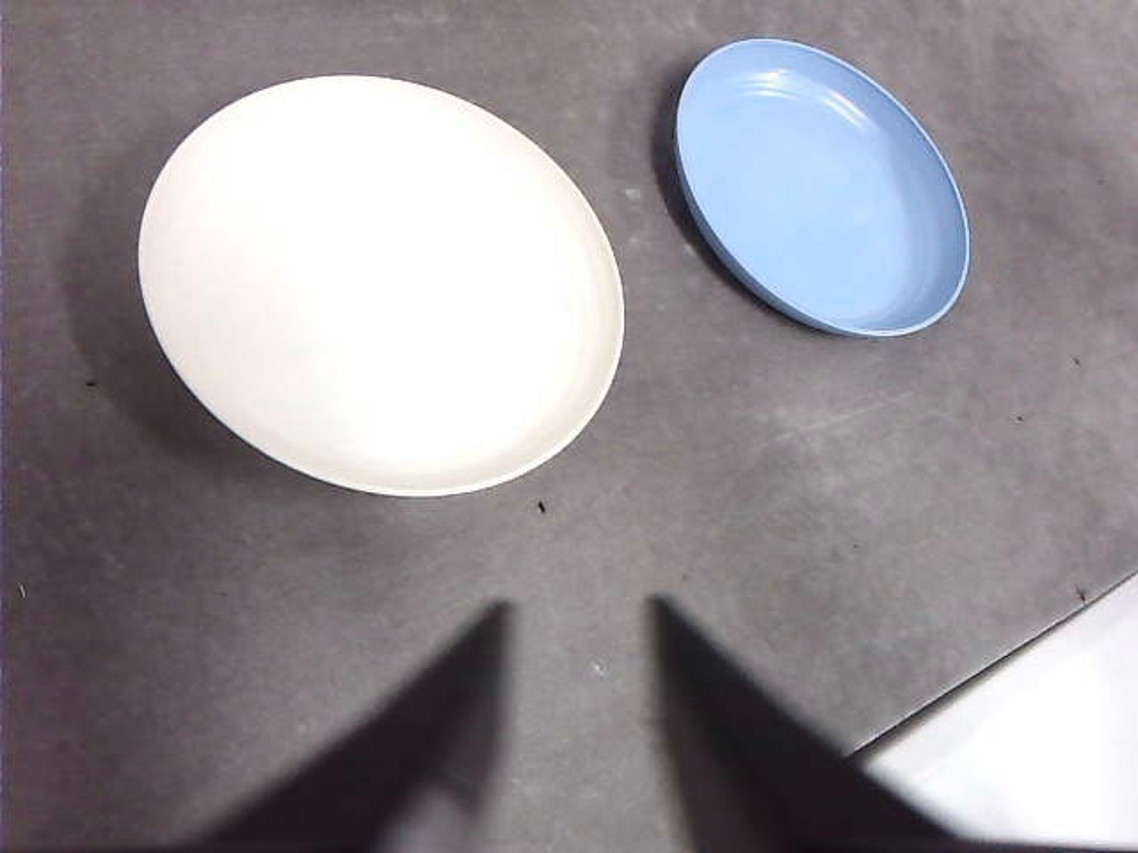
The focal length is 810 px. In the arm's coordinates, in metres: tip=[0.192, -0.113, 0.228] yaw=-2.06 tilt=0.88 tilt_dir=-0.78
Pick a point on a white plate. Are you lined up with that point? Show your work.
White plate: pixel (379, 283)
Where the gripper would land, going straight down: (402, 751)
Offset right in the picture ≈ -0.032 m
Offset up in the picture ≈ 0.192 m
Picture right, in the arm's axes = (cos(yaw), sin(yaw)) = (cos(-2.06), sin(-2.06)) = (-0.470, -0.883)
Picture up, in the arm's axes = (-sin(yaw), cos(yaw)) = (0.883, -0.470)
Move = offset right * picture right + offset up * picture up = -0.032 * (-0.470, -0.883) + 0.192 * (0.883, -0.470) = (0.185, -0.062) m
New position = tip + move = (0.192, -0.113) + (0.185, -0.062) = (0.377, -0.175) m
Distance to move = sqrt(0.185^2 + (-0.062)^2) = 0.195 m
Lined up (within 0.02 m)? 0.195 >= 0.02, so no
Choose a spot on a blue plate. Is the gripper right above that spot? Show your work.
Blue plate: pixel (822, 187)
Where the gripper would land, going straight down: (402, 751)
Offset right in the picture ≈ 0.218 m
Offset up in the picture ≈ 0.326 m
Picture right, in the arm's axes = (cos(yaw), sin(yaw)) = (cos(-2.06), sin(-2.06)) = (-0.470, -0.883)
Picture up, in the arm's axes = (-sin(yaw), cos(yaw)) = (0.883, -0.470)
Move = offset right * picture right + offset up * picture up = 0.218 * (-0.470, -0.883) + 0.326 * (0.883, -0.470) = (0.185, -0.346) m
New position = tip + move = (0.192, -0.113) + (0.185, -0.346) = (0.377, -0.459) m
Distance to move = sqrt(0.185^2 + (-0.346)^2) = 0.392 m
Lined up (within 0.02 m)? 0.392 >= 0.02, so no
